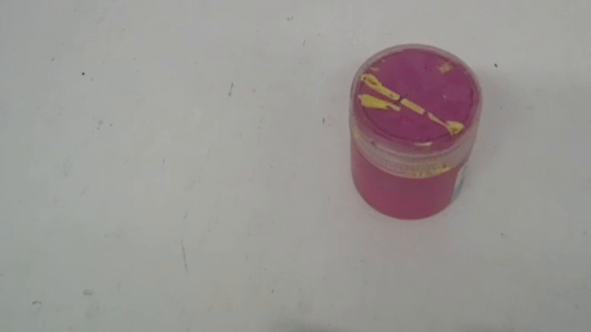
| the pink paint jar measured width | 3 centimeters |
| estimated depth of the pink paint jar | 14 centimeters |
